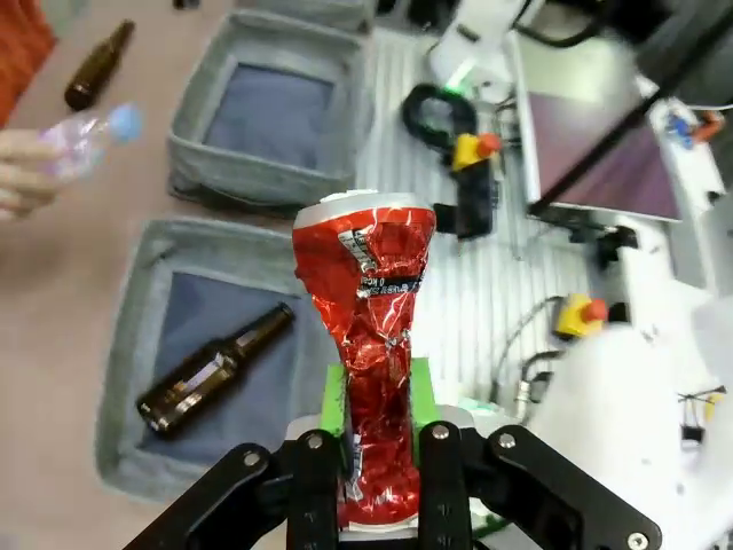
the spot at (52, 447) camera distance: 0.352 m
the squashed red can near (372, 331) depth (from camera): 0.138 m
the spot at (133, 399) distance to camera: 0.390 m
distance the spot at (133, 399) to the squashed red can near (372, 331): 0.376 m
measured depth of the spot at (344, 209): 0.129 m
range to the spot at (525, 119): 0.829 m
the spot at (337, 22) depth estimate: 0.613 m
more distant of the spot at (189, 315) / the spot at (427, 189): the spot at (427, 189)
